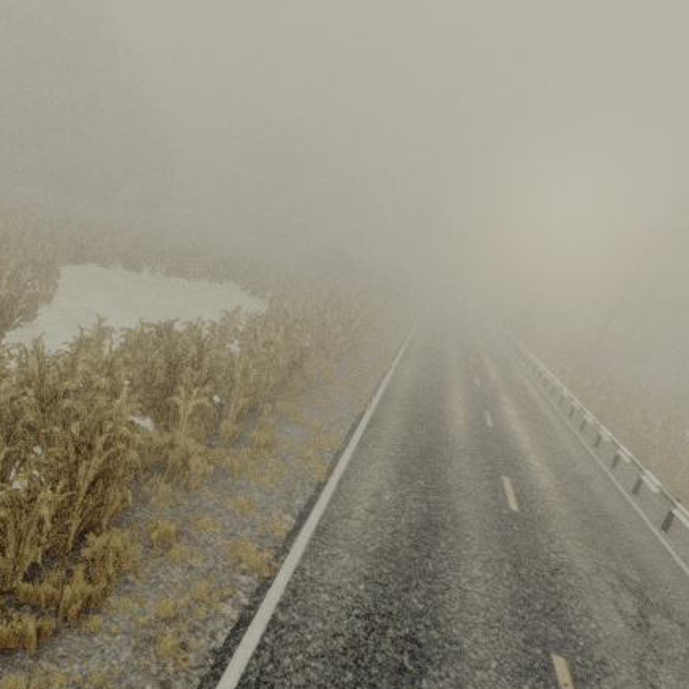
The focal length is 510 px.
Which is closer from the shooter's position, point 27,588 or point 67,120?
point 27,588

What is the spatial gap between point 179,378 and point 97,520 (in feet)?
12.1

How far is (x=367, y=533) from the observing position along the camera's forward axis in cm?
833

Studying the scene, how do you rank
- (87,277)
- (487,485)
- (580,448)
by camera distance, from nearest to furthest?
(487,485) < (580,448) < (87,277)

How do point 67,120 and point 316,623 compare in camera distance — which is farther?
point 67,120

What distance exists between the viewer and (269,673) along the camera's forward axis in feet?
17.3

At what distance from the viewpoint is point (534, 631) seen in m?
7.17

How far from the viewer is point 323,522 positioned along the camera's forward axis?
8.31 metres

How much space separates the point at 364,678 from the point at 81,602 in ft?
10.2

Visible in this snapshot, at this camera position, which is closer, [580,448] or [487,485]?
[487,485]

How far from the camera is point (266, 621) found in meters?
5.93

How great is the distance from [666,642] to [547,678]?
2.90m

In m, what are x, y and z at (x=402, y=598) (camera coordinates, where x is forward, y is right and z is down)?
(7.01, 0.75, 3.43)

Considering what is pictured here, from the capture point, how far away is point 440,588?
745 cm

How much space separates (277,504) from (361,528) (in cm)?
147

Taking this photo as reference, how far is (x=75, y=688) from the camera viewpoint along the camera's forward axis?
463cm

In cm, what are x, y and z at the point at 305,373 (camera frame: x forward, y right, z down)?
(1576, -126, 91)

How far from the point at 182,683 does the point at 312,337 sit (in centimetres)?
1697

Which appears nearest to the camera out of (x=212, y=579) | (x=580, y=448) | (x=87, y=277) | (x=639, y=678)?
(x=212, y=579)

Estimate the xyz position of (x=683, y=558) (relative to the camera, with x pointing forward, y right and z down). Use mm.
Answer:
(11781, 7441, 4721)

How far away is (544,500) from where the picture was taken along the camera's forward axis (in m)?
11.9
